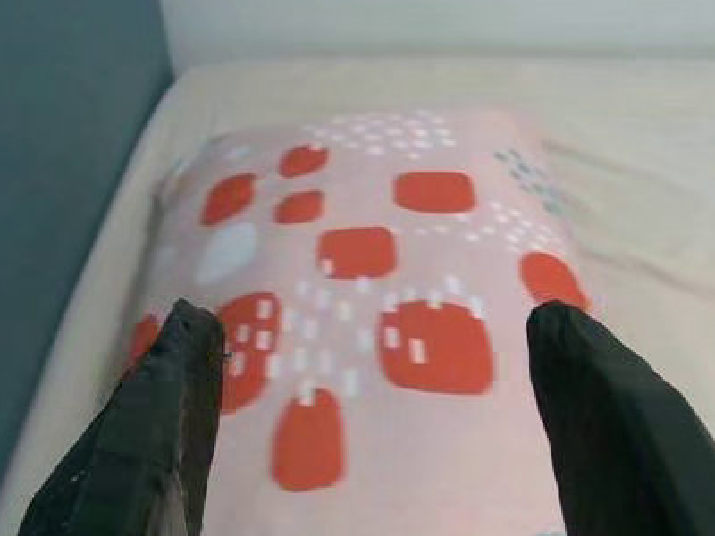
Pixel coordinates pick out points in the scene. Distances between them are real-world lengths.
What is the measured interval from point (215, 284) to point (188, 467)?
0.39m

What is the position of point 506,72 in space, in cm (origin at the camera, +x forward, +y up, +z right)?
(92.6, 24.2, 18.4)

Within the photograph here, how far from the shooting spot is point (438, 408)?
0.36 m

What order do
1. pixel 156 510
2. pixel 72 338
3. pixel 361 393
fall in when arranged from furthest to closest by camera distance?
pixel 72 338 > pixel 361 393 > pixel 156 510

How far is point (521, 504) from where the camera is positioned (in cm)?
33.3

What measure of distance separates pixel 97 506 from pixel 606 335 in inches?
2.46

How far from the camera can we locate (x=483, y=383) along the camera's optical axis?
0.38m

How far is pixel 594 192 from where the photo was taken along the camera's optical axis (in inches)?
29.91

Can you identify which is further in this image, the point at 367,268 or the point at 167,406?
the point at 367,268

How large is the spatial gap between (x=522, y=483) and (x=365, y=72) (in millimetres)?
678

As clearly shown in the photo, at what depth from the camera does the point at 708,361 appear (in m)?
0.59

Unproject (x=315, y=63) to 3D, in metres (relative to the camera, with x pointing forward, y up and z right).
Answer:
(0.940, 0.262, -0.054)

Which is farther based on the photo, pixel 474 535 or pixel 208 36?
pixel 208 36

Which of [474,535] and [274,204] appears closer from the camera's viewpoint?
[474,535]

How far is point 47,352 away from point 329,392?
0.34 m

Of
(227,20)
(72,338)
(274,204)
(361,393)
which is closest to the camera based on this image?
(361,393)

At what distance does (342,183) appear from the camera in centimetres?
53.2

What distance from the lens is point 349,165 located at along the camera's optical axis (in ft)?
1.80

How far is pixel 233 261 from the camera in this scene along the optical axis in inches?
18.73

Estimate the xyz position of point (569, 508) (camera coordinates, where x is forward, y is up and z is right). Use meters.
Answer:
(0.091, -0.029, 0.026)

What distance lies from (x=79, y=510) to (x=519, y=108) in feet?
2.80

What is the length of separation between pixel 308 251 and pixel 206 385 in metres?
0.37

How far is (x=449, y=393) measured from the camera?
0.37m
